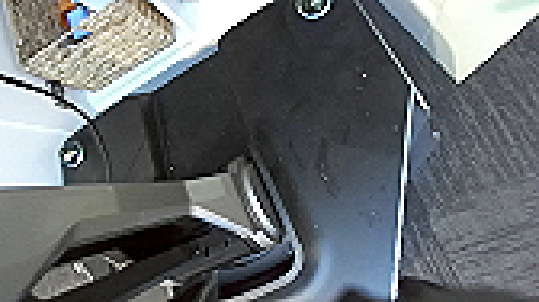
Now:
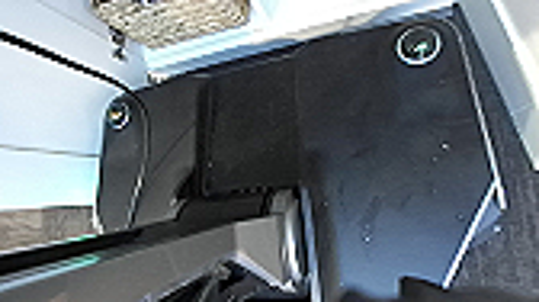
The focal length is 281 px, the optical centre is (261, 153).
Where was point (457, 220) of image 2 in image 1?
[394, 132]
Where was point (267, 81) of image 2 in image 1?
[203, 78]
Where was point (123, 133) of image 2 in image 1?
[82, 168]
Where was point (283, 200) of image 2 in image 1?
[236, 164]
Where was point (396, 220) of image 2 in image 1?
[344, 151]
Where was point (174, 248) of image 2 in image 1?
[114, 190]
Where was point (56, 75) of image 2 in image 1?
[0, 135]
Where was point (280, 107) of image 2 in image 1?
[220, 96]
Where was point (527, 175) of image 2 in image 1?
[457, 92]
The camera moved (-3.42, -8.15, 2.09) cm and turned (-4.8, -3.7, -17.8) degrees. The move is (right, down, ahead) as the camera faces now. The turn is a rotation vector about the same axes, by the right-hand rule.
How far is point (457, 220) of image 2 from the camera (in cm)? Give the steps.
In image 1: (394, 132)
Lens distortion: small
With the camera's turn undone = (394, 132) rotated by (4.8, 3.7, 17.8) degrees = (421, 154)
Parallax in y = 154 - 220 = -66 px
Pixels from centre = 154 - 153 = 1 px
Depth = (focal length * move down - pixels from centre * move ahead) / parallax = (281 * (-8.15) - 1 * 2.09) / (-66) = (-2290.15 - 2.09) / (-66) = -2292.24 / (-66) = 34.7 cm
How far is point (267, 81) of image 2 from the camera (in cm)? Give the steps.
In image 1: (203, 78)
Lens distortion: small
With the camera's turn undone = (203, 78) rotated by (4.8, 3.7, 17.8) degrees = (250, 41)
Parallax in y = 41 - 81 = -40 px
Pixels from centre = 41 - 153 = -112 px
Depth = (focal length * move down - pixels from centre * move ahead) / parallax = (281 * (-8.15) - (-112) * 2.09) / (-40) = (-2290.15 - (-234.08)) / (-40) = -2056.07 / (-40) = 51.4 cm
